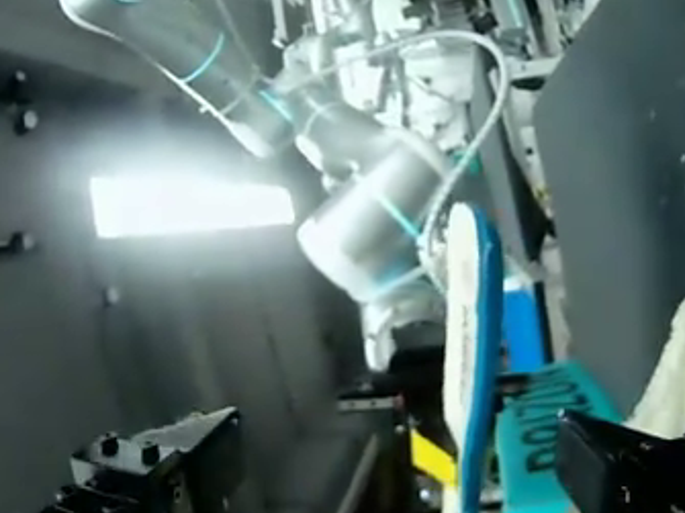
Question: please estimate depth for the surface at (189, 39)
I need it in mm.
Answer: I'd estimate 531 mm.

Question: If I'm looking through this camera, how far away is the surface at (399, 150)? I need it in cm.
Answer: It's about 42.8 cm away.

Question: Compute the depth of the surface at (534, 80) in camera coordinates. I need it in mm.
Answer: Depth: 1182 mm.

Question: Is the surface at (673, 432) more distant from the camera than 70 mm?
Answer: Yes.

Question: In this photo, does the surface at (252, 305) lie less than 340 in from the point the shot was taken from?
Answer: Yes.

